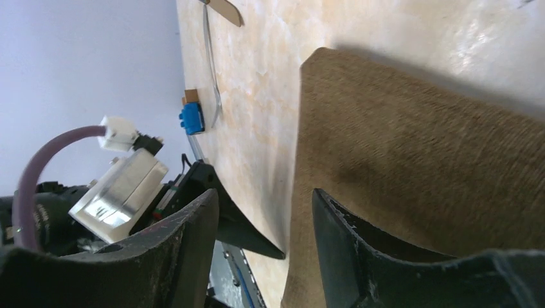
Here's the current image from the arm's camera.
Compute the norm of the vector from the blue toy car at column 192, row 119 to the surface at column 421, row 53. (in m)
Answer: 0.477 m.
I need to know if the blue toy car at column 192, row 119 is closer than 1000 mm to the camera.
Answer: Yes.
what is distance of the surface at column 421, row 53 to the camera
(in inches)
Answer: 4.1 in.
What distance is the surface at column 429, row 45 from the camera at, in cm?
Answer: 10.0 cm.
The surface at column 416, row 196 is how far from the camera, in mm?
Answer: 112 mm.
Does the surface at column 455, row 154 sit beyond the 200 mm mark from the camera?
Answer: No.
